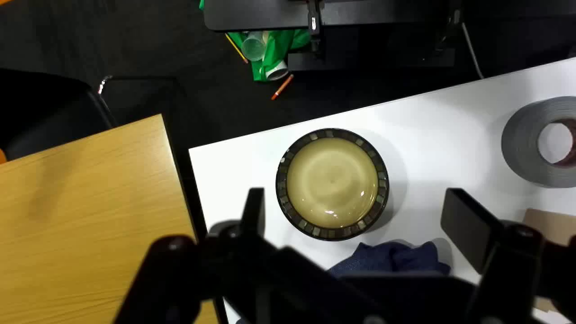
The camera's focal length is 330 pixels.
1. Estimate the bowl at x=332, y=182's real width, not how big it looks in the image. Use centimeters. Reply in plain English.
In reality, the bowl at x=332, y=182 is 20.6 centimeters wide.
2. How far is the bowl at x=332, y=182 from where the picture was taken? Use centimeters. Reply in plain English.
From the viewpoint of this photo, the bowl at x=332, y=182 is 63.5 centimeters away.
